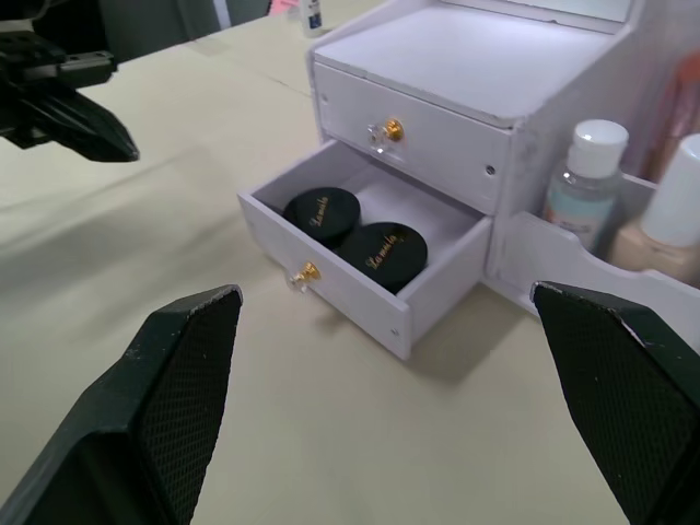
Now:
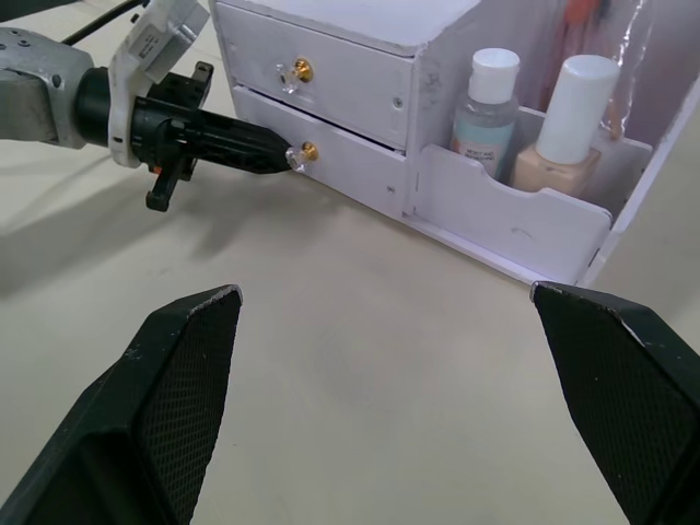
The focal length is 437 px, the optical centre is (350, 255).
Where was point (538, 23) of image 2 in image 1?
[646, 82]
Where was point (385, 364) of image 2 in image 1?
[459, 440]
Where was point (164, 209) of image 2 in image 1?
moved
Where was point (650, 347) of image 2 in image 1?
on the gripper
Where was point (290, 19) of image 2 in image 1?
[385, 82]
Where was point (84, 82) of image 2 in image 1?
moved
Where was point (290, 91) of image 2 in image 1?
[379, 150]
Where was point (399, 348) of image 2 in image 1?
[475, 423]
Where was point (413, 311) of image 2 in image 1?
[492, 383]
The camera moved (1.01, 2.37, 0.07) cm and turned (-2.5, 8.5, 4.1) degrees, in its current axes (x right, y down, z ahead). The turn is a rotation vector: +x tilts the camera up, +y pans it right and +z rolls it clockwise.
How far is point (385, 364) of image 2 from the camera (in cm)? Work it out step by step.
In image 1: (459, 440)
Lens distortion: small
Without the rotation = (459, 440) rotated by (2.5, -8.5, -4.1) degrees = (403, 408)
Shift in y = 408 - 364 = 44 px
Pixels from centre = 408 - 255 = 153 px
Depth = (focal length · move down - pixels from centre · move ahead) / shift = (437 · 2.37 - 153 · 0.07) / 44 = (1035.69 - 10.71) / 44 = 1024.98 / 44 = 23.3 cm
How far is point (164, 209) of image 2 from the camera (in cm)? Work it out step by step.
In image 1: it moved, so can't triangulate
Estimated depth ≈ 27.0 cm
